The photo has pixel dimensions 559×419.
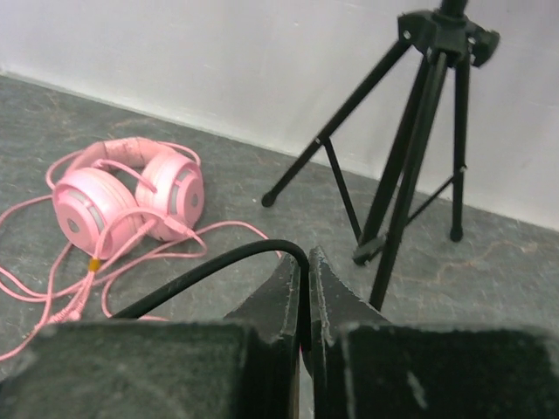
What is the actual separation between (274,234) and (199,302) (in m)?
0.13

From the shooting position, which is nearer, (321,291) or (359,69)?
(321,291)

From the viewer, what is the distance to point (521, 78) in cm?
45.5

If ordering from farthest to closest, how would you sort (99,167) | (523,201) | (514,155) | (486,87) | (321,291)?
(523,201), (514,155), (486,87), (99,167), (321,291)

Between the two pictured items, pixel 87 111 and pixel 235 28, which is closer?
pixel 235 28

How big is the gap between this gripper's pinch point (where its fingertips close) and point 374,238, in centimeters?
29.8

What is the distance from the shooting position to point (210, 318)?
0.41 m

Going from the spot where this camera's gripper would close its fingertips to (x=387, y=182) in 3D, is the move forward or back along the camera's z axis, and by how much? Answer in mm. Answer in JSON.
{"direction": "forward", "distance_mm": 224}

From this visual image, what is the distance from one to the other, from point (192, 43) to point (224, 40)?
0.177 ft

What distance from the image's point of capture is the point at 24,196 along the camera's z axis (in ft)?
1.70

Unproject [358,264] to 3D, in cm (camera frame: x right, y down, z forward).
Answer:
(9.9, 6.8, 46.4)

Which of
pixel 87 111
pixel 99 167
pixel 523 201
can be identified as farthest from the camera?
pixel 87 111

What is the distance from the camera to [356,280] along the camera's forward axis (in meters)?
0.46

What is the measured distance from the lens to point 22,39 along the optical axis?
70.2 cm

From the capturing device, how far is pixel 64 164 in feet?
1.86

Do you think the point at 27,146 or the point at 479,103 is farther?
the point at 27,146

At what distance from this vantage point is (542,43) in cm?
42.5

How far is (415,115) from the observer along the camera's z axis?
31.3 cm

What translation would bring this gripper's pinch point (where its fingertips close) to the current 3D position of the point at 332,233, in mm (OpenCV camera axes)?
(62, 15, 360)

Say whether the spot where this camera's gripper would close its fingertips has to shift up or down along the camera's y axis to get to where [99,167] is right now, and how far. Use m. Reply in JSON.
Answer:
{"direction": "up", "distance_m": 0.063}

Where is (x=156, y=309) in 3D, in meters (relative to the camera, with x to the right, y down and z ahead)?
(-0.131, 0.108, 0.416)

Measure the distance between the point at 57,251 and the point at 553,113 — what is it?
64.4 centimetres

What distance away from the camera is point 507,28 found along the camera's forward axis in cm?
42.8

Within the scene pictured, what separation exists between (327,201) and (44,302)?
36.4 cm

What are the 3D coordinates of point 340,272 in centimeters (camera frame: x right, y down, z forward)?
(7.6, 7.8, 46.3)

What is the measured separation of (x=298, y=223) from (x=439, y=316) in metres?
0.21

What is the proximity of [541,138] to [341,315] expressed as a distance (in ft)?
1.82
